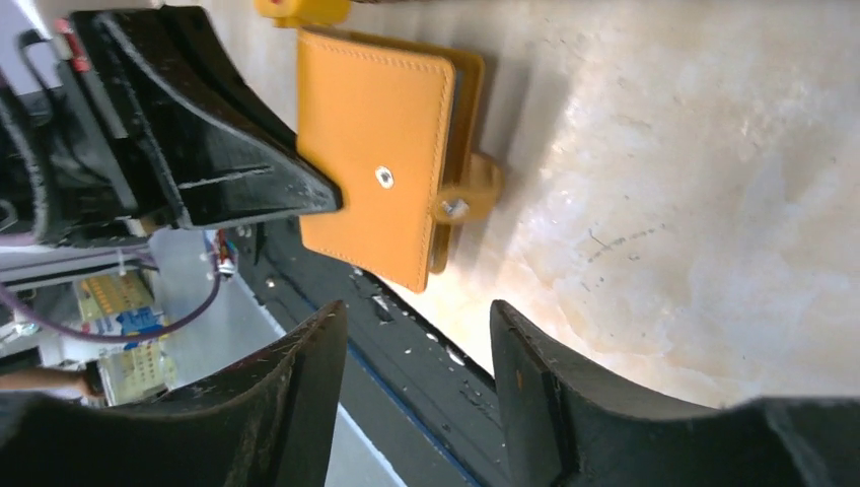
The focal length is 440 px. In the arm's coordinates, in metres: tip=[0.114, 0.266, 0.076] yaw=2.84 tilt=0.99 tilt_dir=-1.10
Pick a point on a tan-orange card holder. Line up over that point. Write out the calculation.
Tan-orange card holder: pixel (389, 90)
Where the gripper would land: (529, 269)
Error right in the image ≈ -0.029 m
Error up in the image ≈ 0.073 m
Image right, in the arm's axes = (cos(yaw), sin(yaw)) = (cos(2.84), sin(2.84)) = (-0.955, 0.297)
Image up, in the arm's axes = (-sin(yaw), cos(yaw)) = (-0.297, -0.955)
Move = error right * image right + error up * image up = -0.029 * (-0.955, 0.297) + 0.073 * (-0.297, -0.955) = (0.006, -0.078) m
Target = tip + move = (0.114, 0.266) + (0.006, -0.078) = (0.120, 0.188) m
Distance to move = sqrt(0.006^2 + (-0.078)^2) = 0.078 m
Lined up to begin with (within 0.02 m)? 0.078 >= 0.02, so no
